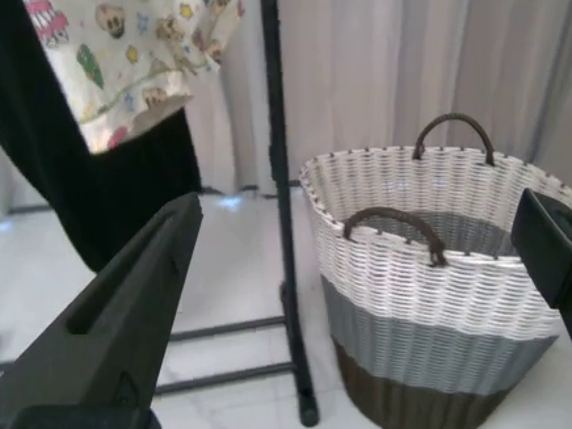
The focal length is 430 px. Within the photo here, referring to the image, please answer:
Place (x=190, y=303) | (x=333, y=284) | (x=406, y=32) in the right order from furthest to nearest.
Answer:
(x=406, y=32), (x=190, y=303), (x=333, y=284)

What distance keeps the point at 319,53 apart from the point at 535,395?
45.00 inches

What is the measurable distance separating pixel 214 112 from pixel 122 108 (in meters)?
0.899

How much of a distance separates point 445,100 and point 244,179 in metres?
0.787

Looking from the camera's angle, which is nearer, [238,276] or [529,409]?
[529,409]

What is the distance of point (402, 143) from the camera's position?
1.593 m

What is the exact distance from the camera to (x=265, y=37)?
64.3 cm

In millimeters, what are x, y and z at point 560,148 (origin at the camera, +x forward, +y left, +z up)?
(1290, -892, 214)

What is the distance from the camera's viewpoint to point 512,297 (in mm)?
548

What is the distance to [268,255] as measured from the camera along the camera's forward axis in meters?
1.294

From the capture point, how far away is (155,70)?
2.102 ft

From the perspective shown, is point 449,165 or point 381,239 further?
point 449,165

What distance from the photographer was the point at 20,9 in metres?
0.507

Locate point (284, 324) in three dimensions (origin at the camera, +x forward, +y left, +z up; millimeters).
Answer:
(1057, 4, -274)

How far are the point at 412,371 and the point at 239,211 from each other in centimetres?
92.9

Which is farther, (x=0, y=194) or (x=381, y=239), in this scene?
(x=0, y=194)

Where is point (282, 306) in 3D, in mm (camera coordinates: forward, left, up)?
(1106, 7, -238)

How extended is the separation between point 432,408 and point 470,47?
3.984 ft

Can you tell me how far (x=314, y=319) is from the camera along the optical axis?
106.6 centimetres

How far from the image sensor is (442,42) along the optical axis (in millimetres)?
1381

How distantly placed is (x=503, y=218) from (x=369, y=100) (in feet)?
2.732

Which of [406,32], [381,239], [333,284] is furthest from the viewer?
[406,32]

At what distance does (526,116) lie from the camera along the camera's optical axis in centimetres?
158.5
